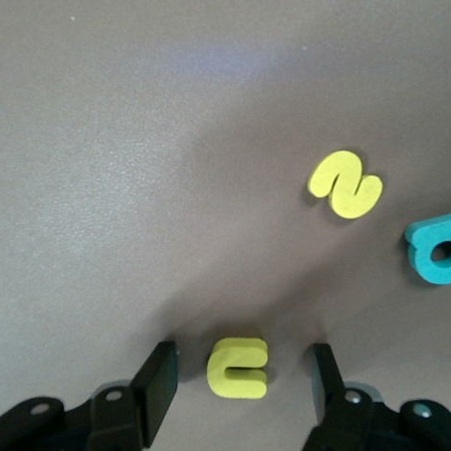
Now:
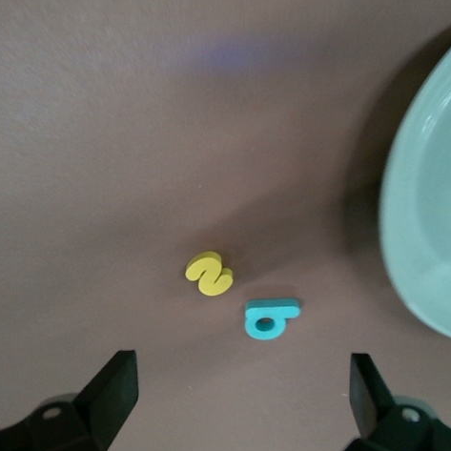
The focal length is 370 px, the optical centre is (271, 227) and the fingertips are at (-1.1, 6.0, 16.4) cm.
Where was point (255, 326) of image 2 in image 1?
[431, 259]
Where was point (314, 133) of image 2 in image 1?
out of view
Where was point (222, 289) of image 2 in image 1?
[368, 203]
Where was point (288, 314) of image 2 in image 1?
out of view
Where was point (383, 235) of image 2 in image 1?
out of view
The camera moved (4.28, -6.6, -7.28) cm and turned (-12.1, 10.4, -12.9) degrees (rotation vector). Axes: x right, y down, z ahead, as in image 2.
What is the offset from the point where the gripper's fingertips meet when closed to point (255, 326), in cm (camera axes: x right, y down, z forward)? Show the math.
In image 1: (431, 259)
Lens distortion: small
With the camera's turn undone = (431, 259) rotated by (12.1, -10.4, 12.9) degrees = (354, 207)
Shift in y = 207 − 326 = -119 px
Pixels from centre = 207 − 227 = -20 px
Depth = (focal length × move down − pixels from centre × move ahead) ÷ shift = (370 × (-6.6) − (-20) × (-7.28)) ÷ (-119) = (-2442 − 145.6) ÷ (-119) = -2587.6 ÷ (-119) = 21.7 cm
Right of the camera = (x − centre x) × depth ÷ focal length = (255 − 271) × 21.7 ÷ 370 = -0.9 cm
Down from the camera = (y − centre y) × depth ÷ focal length = (326 − 227) × 21.7 ÷ 370 = 5.8 cm
Offset = (right, down, depth) − fingertips = (-0.9, 5.8, 21.7) − (-1.1, 6.0, 16.4) = (0.2, -0.2, 5.3) cm
Would closing now pinch that exact spot? no
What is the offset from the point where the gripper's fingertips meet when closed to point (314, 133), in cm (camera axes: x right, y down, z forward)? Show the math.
In image 1: out of view, so can't triangulate
Estimated depth ≈ 18.2 cm
Right of the camera = (x − centre x) × depth ÷ focal length = (314 − 271) × 18.2 ÷ 370 = 2.1 cm
Down from the camera = (y − centre y) × depth ÷ focal length = (133 − 227) × 18.2 ÷ 370 = -4.6 cm
Offset = (right, down, depth) − fingertips = (2.1, -4.6, 18.2) − (-1.1, 6.0, 16.4) = (3.2, -10.6, 1.8) cm
Would closing now pinch that exact spot? no
